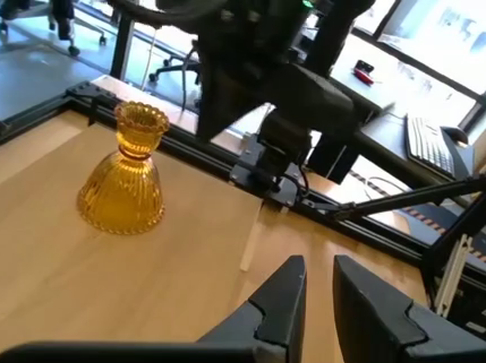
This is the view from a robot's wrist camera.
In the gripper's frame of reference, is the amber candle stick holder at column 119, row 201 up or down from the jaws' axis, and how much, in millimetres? 39 down
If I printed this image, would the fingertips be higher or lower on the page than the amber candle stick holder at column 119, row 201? lower
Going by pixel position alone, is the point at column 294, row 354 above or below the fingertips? below
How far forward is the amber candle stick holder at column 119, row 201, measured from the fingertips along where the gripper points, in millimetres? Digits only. 175
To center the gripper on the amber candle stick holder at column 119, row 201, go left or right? left
